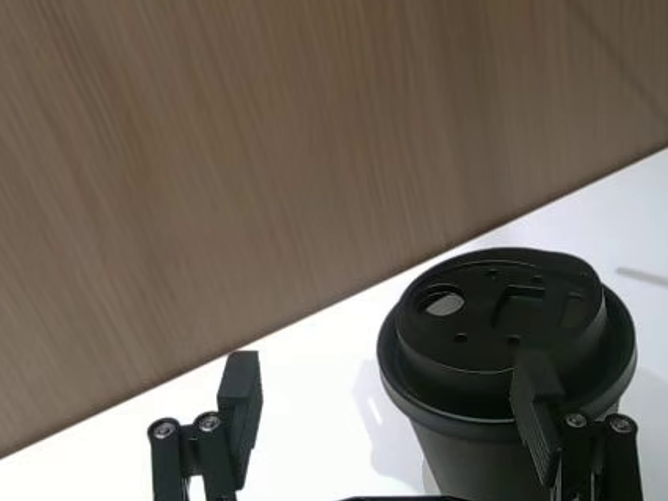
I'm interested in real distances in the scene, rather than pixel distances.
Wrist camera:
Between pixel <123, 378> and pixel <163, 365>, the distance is 0.025 meters.
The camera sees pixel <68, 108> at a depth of 0.314 meters.
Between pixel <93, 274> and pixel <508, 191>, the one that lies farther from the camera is pixel <508, 191>.
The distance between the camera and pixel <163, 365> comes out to 0.404 meters.
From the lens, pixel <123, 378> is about 0.395 meters away.
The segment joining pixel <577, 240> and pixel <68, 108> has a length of 0.342 meters.
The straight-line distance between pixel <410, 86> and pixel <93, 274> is 0.221 meters.
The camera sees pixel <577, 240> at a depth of 0.442 meters.
